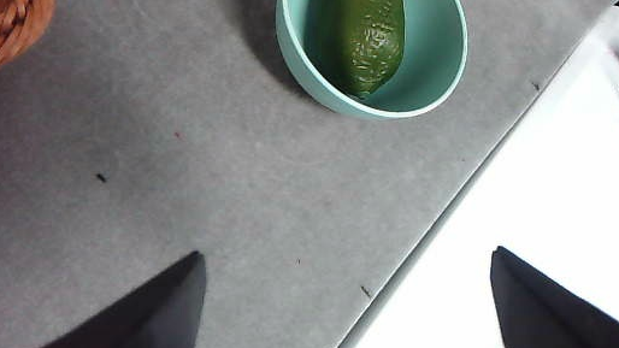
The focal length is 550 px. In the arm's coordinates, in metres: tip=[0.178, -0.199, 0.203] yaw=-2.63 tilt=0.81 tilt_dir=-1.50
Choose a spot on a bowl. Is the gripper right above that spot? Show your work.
Bowl: at (425, 60)
Spot straight below the gripper: (205, 305)
Error right in the image ≈ 0.120 m
Error up in the image ≈ 0.150 m
Image right, in the arm's axes = (cos(yaw), sin(yaw)) = (cos(-2.63), sin(-2.63)) = (-0.872, -0.490)
Image up, in the arm's axes = (-sin(yaw), cos(yaw)) = (0.490, -0.872)
Move = error right × image right + error up × image up = 0.120 × (-0.872, -0.490) + 0.150 × (0.490, -0.872) = (-0.031, -0.190) m
Goal = tip + move = (0.178, -0.199) + (-0.031, -0.190) = (0.147, -0.389) m
Length of the move = √((-0.031)² + (-0.190)²) = 0.193 m
Lined up (within 0.02 m)? 0.193 ≥ 0.02, so no
